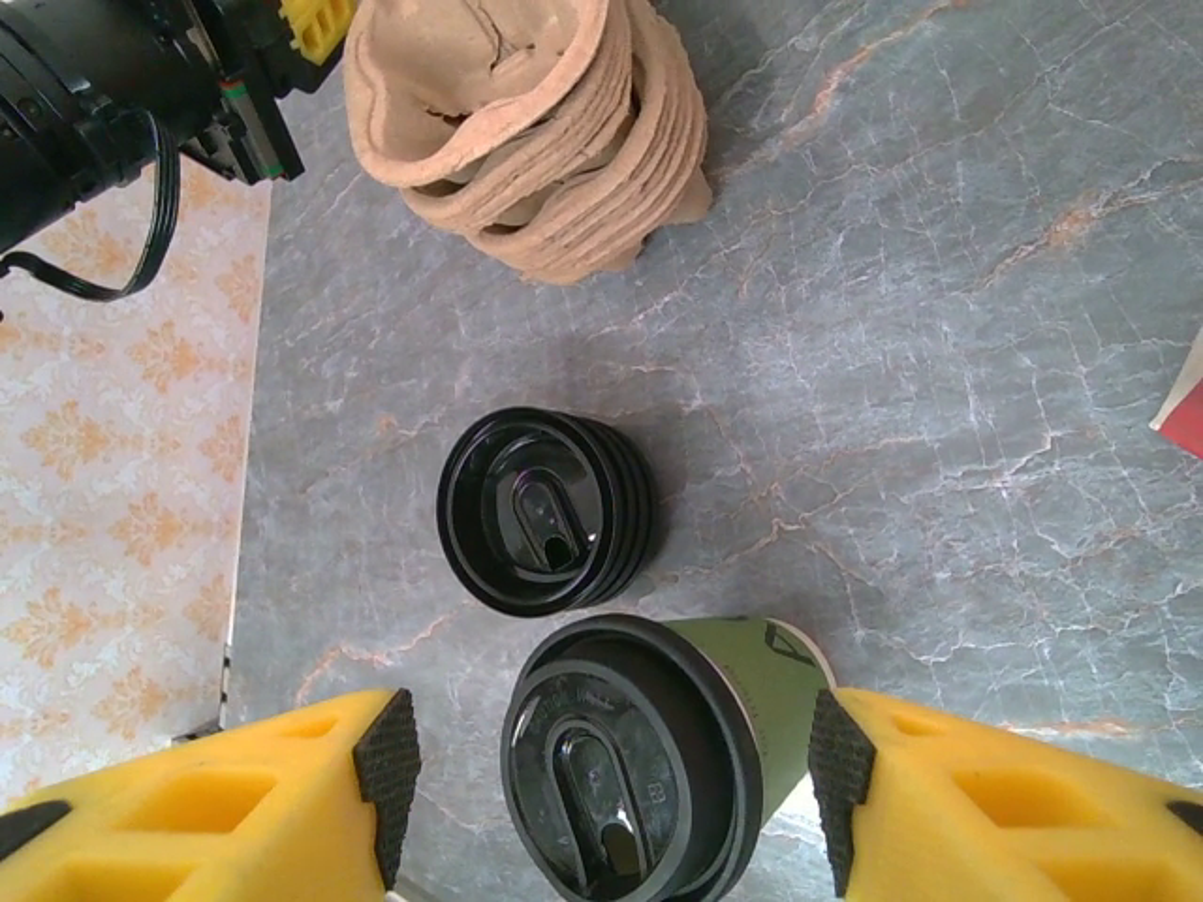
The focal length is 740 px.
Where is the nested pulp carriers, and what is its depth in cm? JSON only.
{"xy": [527, 132], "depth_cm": 23.8}
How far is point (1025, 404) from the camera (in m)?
0.256
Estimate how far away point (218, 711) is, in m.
0.653
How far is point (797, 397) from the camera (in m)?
0.306
